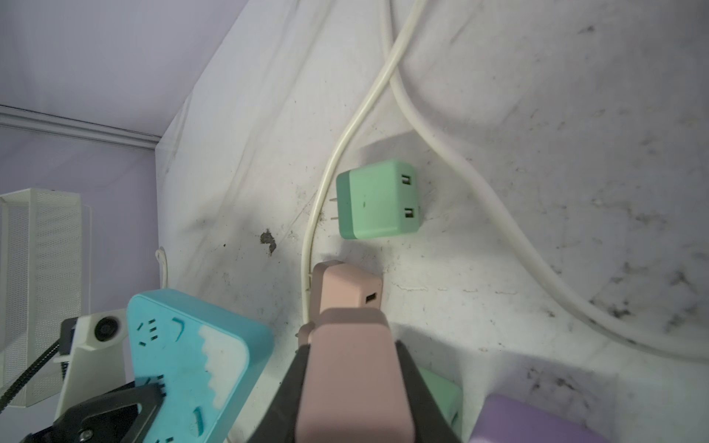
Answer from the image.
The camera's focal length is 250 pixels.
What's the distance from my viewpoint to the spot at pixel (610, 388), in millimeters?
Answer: It's about 99mm away.
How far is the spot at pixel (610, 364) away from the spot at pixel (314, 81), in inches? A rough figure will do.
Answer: That's roughly 10in.
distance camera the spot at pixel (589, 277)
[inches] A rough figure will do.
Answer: The depth is 4in.
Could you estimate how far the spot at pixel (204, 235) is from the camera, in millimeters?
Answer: Roughly 400mm from the viewpoint.
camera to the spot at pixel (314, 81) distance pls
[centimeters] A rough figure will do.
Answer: The depth is 22cm.
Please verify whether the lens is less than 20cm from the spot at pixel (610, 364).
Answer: yes
